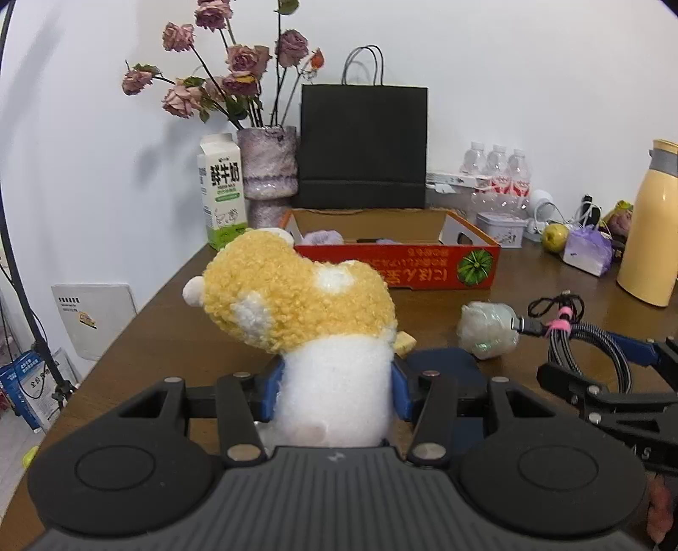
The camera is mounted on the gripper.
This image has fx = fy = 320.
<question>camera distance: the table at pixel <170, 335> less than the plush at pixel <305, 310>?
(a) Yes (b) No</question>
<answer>b</answer>
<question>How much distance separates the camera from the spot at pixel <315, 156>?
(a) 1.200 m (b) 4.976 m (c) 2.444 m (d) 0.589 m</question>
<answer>d</answer>
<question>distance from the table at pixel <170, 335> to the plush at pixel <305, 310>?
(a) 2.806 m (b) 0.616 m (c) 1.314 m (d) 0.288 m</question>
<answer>d</answer>
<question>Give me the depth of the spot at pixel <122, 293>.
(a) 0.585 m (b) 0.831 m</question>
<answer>b</answer>
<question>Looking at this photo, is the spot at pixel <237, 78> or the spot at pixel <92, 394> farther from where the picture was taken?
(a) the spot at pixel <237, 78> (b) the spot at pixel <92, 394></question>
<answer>a</answer>
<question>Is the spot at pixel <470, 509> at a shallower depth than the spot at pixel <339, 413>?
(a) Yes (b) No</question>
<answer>a</answer>
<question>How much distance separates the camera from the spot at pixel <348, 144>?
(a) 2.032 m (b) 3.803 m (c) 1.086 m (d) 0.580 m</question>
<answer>d</answer>
